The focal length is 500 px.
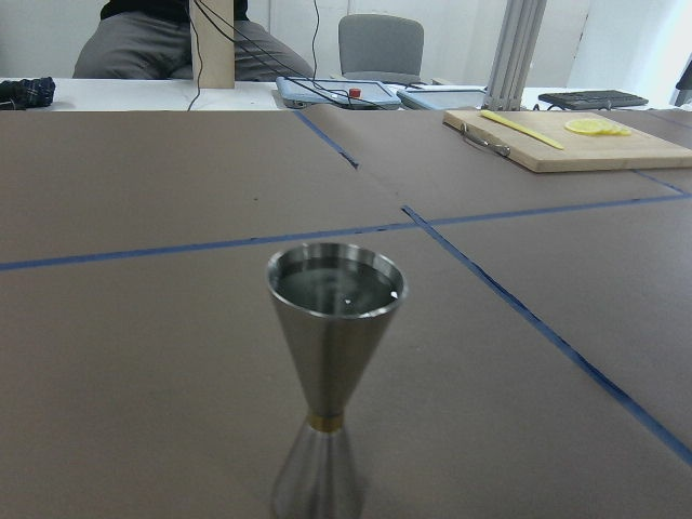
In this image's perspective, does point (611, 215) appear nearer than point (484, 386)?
No

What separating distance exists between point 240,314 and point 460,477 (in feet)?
0.570

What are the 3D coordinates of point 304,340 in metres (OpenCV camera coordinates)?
(-0.014, 0.025, 0.163)

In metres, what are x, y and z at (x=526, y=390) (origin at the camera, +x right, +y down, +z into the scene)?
(0.108, 0.078, 0.304)

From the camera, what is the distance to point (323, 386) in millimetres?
179

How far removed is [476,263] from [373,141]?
327 mm

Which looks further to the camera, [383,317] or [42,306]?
[42,306]

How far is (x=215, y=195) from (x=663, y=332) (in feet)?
1.330

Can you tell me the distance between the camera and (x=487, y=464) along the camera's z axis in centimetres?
25.5

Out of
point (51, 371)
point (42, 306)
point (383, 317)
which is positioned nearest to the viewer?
point (383, 317)

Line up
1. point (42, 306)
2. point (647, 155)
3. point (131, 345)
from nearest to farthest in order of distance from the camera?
1. point (131, 345)
2. point (42, 306)
3. point (647, 155)

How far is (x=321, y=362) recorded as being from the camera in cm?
16.9

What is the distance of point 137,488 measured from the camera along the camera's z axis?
22.6 centimetres

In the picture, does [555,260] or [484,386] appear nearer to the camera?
[484,386]

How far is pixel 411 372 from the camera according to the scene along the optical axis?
12.13 inches

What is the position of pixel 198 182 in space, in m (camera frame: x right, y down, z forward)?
(-0.154, -0.083, 0.522)

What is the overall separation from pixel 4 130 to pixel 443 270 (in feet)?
1.793

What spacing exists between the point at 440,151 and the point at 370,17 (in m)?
1.853

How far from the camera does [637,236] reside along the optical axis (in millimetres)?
519

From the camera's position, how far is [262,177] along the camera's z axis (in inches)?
21.70

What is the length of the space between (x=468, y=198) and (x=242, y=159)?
26.4 centimetres

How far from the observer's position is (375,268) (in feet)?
0.602

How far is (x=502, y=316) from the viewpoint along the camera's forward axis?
36.9cm
